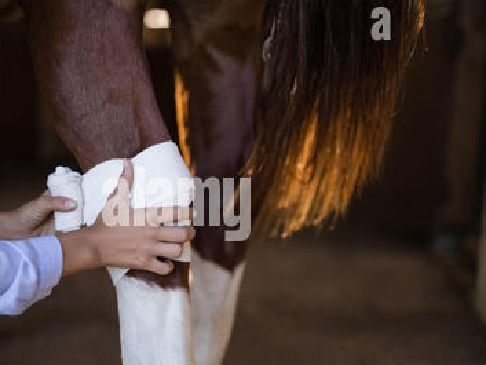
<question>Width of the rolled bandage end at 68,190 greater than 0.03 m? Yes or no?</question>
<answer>yes</answer>
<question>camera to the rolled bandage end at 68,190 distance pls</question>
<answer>That's 1.33 m.</answer>
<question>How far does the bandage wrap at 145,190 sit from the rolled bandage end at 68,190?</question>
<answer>0.11 m</answer>
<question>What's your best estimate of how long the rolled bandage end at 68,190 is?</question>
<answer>Around 0.09 m long.</answer>
